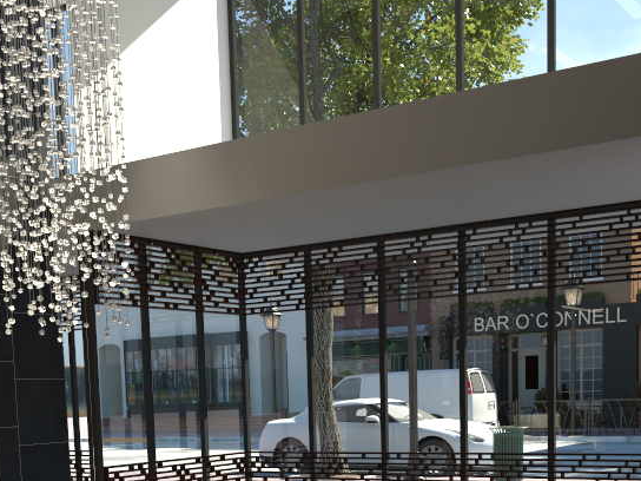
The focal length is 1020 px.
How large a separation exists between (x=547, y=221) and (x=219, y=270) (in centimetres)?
339

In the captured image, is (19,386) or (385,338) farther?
(385,338)

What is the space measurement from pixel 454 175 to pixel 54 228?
9.35ft

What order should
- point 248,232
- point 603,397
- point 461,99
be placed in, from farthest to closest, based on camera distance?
point 248,232 > point 603,397 > point 461,99

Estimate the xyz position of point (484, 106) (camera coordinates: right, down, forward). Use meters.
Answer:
(1.11, -0.86, 7.42)

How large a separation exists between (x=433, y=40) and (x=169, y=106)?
103 inches

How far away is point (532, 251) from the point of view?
31.1 ft

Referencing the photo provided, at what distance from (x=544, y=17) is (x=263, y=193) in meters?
3.17

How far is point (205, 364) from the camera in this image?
10656 mm

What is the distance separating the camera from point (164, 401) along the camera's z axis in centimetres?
1004

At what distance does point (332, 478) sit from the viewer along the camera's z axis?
10.3 meters

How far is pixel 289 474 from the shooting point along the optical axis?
35.1ft

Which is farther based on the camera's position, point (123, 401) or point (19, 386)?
point (123, 401)

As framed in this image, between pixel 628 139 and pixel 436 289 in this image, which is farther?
pixel 436 289

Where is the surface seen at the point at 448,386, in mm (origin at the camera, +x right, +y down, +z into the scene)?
(1238, 1372, 9836)

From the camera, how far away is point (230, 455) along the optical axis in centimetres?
1082

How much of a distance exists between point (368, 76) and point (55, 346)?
161 inches

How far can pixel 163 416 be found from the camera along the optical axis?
9995 millimetres

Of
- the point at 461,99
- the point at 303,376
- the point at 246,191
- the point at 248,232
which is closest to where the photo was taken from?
the point at 461,99

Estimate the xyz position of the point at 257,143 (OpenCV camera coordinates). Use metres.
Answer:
(-0.50, -0.73, 8.44)

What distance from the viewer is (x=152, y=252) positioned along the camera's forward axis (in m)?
10.2

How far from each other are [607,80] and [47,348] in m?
4.95

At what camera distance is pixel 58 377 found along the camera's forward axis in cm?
892
